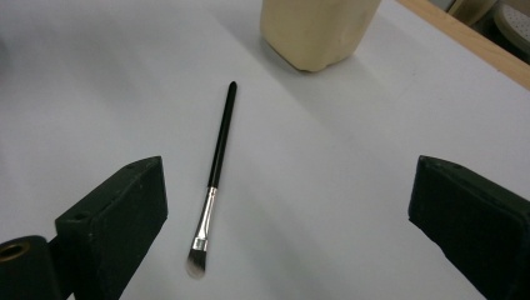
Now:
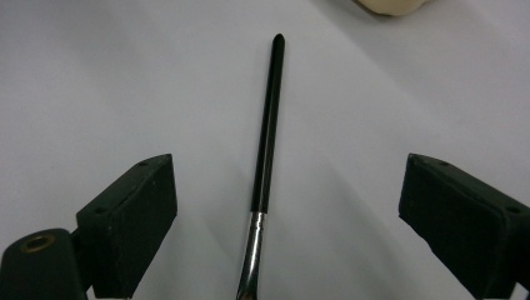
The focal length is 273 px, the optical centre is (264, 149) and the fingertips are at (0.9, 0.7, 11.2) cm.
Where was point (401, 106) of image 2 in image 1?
[313, 130]
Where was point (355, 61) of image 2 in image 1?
[284, 100]
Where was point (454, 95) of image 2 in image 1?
[348, 123]
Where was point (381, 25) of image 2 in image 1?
[303, 77]
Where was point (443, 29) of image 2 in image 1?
[344, 81]
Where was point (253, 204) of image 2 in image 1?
[208, 182]
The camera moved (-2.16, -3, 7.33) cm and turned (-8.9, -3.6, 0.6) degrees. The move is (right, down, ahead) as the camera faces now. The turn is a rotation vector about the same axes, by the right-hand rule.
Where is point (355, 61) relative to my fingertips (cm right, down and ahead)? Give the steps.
In image 1: (284, 100)
Lens distortion: small
Without the rotation = (284, 100) rotated by (8.9, 3.6, -0.6) degrees = (302, 54)
Parallax in x = 302 − 355 = -53 px
Pixels from centre = 302 − 264 = 38 px
Depth = (focal length × move right − pixels from centre × move ahead) / parallax = (273 × (-2.16) − 38 × 7.33) / (-53) = (-589.68 − 278.54) / (-53) = -868.22 / (-53) = 16.4 cm
Right of the camera = (x − centre x) × depth / focal length = (355 − 264) × 16.4 / 273 = 5.5 cm
Down from the camera = (y − centre y) × depth / focal length = (61 − 149) × 16.4 / 273 = -5.3 cm
From the fingertips = (right, down, depth) − fingertips = (5.5, -5.3, 16.4) − (0.9, 0.7, 11.2) = (4.6, -6.0, 5.2) cm
Between the fingers? no
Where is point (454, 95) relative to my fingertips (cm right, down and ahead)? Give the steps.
In image 1: (348, 123)
Lens distortion: small
Without the rotation = (348, 123) rotated by (8.9, 3.6, -0.6) degrees = (369, 77)
Parallax in x = 369 − 454 = -85 px
Pixels from centre = 369 − 264 = 105 px
Depth = (focal length × move right − pixels from centre × move ahead) / parallax = (273 × (-2.16) − 105 × 7.33) / (-85) = (-589.68 − 769.65) / (-85) = -1359.33 / (-85) = 16.0 cm
Right of the camera ≈ 11.3 cm
Down from the camera ≈ -3.2 cm
From the fingertips = (right, down, depth) − fingertips = (11.3, -3.2, 16.0) − (0.9, 0.7, 11.2) = (10.4, -3.9, 4.8) cm
Between the fingers? no
